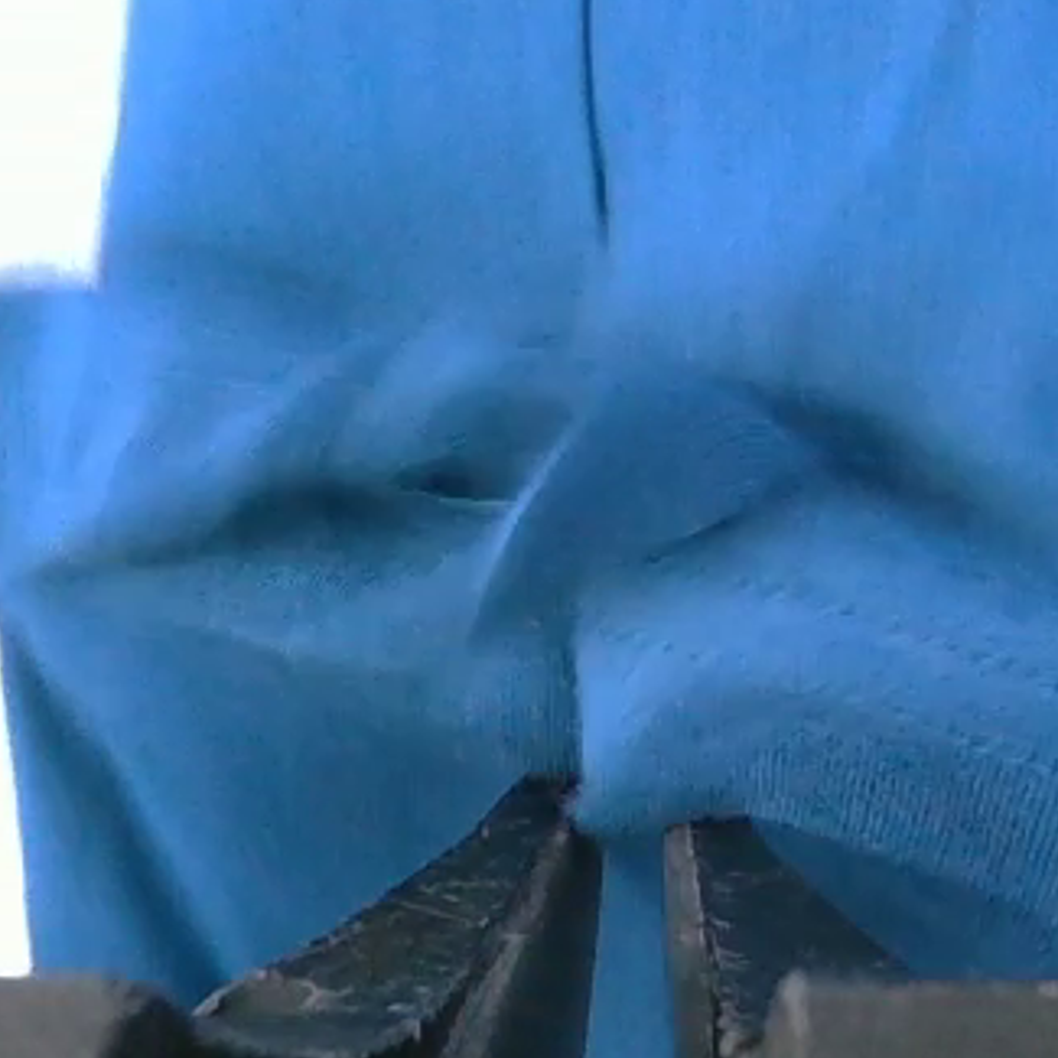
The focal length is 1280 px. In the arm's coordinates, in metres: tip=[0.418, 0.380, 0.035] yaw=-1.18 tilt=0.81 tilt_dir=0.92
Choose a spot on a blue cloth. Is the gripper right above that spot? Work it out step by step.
Blue cloth: at (984, 362)
Going straight down, the gripper lands at: (628, 767)
Error right in the image ~ 0.040 m
Error up in the image ~ 0.046 m
Image right, in the arm's axes = (cos(yaw), sin(yaw)) = (cos(-1.18), sin(-1.18)) = (0.381, -0.925)
Image up, in the arm's axes = (-sin(yaw), cos(yaw)) = (0.925, 0.381)
Move = error right * image right + error up * image up = 0.040 * (0.381, -0.925) + 0.046 * (0.925, 0.381) = (0.058, -0.019) m
Goal = tip + move = (0.418, 0.380) + (0.058, -0.019) = (0.476, 0.361) m
Length of the move = sqrt(0.058**2 + (-0.019)**2) = 0.061 m
Lined up (within 0.02 m)? 0.061 >= 0.02, so no
